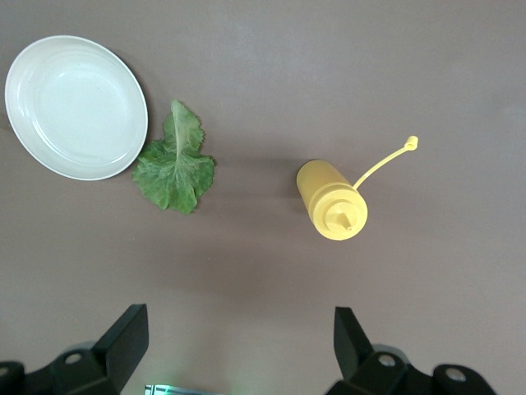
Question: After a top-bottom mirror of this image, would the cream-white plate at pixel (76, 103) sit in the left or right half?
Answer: left

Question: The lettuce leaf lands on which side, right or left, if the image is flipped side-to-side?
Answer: right

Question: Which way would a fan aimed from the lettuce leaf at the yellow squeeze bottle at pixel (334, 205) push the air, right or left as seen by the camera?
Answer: right

